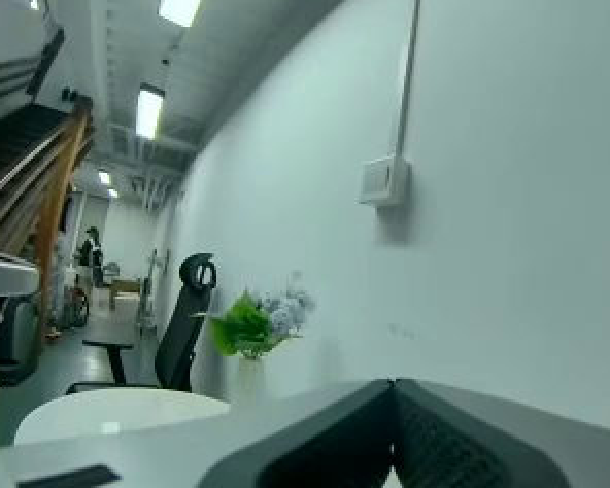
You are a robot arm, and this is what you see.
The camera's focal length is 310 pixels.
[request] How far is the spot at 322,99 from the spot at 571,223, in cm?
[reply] Estimated: 84.3 centimeters.
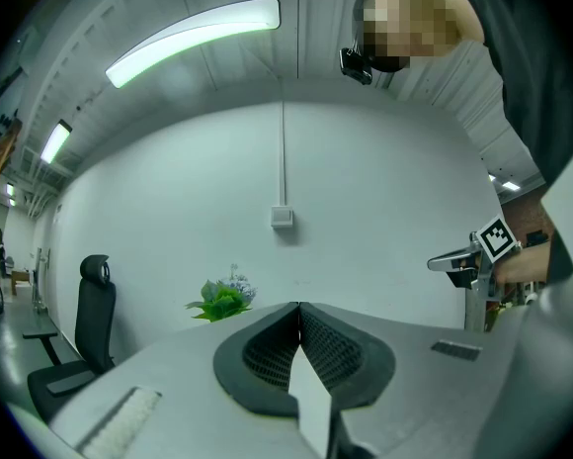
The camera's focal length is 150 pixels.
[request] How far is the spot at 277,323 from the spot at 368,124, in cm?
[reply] Estimated: 117.3 centimeters.
